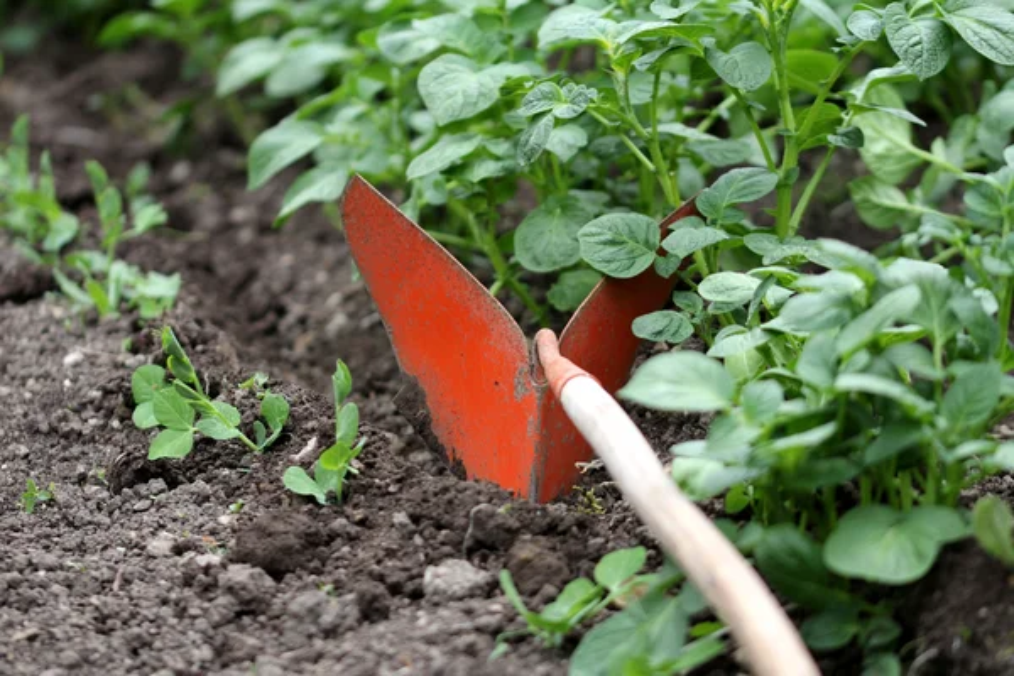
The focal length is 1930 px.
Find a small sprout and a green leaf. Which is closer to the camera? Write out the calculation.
Small sprout: at (190, 401), depth ≈ 106.8 cm
Green leaf: at (891, 541), depth ≈ 86.6 cm
Comparison: 86.6 < 106.8
Closer: green leaf
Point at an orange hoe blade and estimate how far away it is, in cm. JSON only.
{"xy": [487, 348], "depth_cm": 109.2}
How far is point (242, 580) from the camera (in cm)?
97.7
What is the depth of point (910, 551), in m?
0.86
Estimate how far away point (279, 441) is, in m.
1.09
